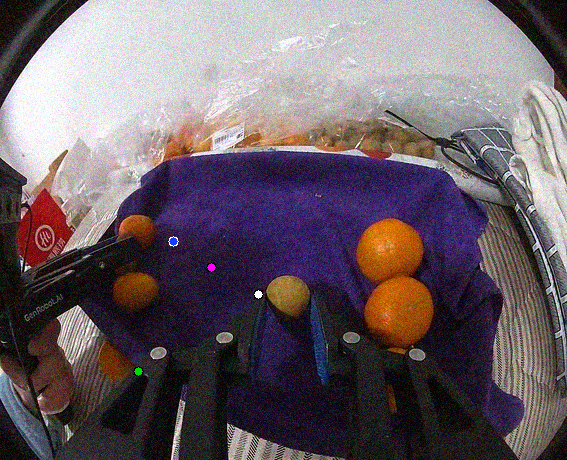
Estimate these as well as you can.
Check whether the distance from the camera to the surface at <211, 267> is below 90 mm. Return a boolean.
false
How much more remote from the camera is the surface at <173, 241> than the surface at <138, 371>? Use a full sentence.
Taking the surface at <138, 371> as the reference, the surface at <173, 241> is farther away by 138 mm.
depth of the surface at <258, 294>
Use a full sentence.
From the lens, the surface at <258, 294> is about 111 mm away.
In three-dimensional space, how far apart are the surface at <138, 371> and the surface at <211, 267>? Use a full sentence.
The estimated distance from the surface at <211, 267> to the surface at <138, 371> is 114 mm.
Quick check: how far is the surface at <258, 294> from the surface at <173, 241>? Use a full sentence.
Measured point to point, the surface at <258, 294> and the surface at <173, 241> are 126 mm apart.
